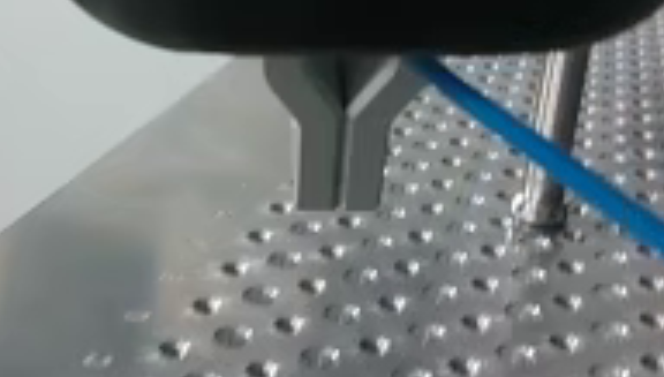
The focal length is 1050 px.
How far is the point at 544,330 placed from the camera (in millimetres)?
252

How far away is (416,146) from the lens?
14.08 inches

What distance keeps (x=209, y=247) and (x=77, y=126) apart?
1215 millimetres

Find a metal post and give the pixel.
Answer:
[558, 140]

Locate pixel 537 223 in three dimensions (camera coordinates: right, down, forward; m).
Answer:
(0.059, 0.010, 0.306)

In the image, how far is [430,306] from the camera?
0.841 ft

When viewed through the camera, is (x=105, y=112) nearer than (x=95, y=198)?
No

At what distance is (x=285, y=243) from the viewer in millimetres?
279

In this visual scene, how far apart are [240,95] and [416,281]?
0.145 metres

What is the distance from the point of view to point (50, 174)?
1.481 m

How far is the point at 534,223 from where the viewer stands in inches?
12.06

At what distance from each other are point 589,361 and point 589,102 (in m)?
0.196

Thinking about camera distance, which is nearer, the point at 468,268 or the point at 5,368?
the point at 5,368

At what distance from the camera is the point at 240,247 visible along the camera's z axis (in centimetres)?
27.4

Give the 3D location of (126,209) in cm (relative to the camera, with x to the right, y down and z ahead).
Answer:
(-5.7, 0.6, 28.9)

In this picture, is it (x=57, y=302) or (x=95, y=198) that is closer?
(x=57, y=302)

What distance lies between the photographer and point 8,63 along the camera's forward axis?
1.428 meters

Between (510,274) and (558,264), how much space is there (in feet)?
0.054
